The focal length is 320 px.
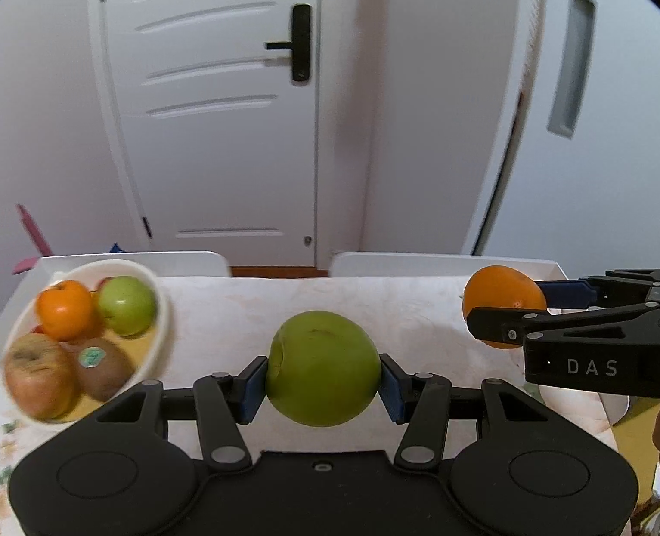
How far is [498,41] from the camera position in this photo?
0.250m

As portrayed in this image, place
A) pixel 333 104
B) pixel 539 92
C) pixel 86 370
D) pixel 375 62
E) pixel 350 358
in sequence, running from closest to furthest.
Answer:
1. pixel 350 358
2. pixel 86 370
3. pixel 539 92
4. pixel 375 62
5. pixel 333 104

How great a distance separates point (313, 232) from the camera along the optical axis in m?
1.341

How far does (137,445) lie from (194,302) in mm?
260

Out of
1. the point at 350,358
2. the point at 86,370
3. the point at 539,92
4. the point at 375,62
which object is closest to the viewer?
the point at 350,358

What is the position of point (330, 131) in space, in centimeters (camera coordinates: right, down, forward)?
(0.2, -47.7, 104.9)

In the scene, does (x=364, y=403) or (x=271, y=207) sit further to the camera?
(x=271, y=207)

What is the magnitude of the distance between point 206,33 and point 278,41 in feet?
0.796

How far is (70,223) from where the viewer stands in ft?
2.670

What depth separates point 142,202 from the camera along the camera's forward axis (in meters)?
1.187

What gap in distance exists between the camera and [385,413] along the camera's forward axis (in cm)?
22.4

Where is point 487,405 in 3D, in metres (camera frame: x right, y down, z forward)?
(0.045, 0.038, 0.077)

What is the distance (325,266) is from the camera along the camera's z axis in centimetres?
146.4

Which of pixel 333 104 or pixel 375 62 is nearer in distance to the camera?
pixel 375 62

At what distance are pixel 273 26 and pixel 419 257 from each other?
93.6cm

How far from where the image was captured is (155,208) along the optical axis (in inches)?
47.82

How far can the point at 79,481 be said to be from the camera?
0.037 m

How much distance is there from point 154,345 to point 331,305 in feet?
0.540

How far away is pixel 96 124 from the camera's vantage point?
0.870 m

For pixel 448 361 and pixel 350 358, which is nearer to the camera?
pixel 350 358

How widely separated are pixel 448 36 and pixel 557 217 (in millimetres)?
310

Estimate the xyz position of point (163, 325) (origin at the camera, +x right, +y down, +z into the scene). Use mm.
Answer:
(-137, 46, 236)

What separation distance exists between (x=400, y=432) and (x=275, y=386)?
0.140m
